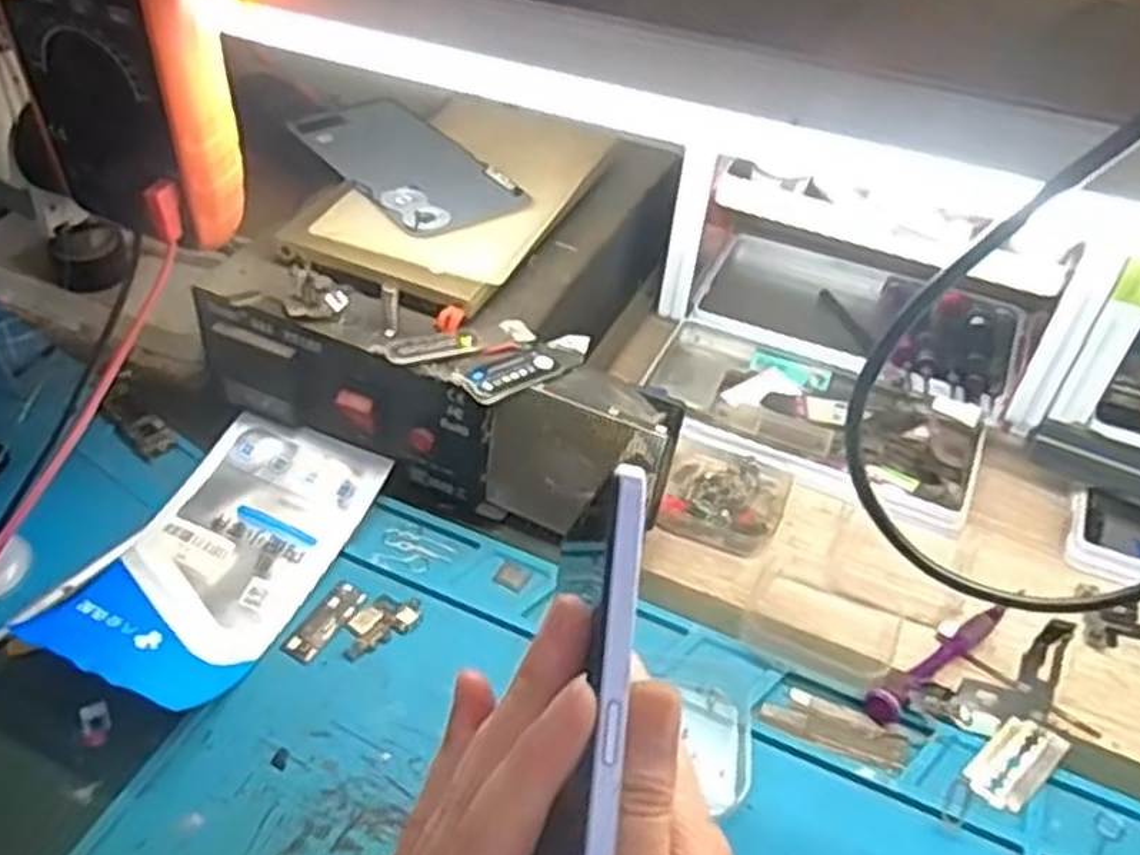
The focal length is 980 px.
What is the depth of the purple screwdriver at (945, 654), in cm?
42.3
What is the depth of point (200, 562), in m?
0.445
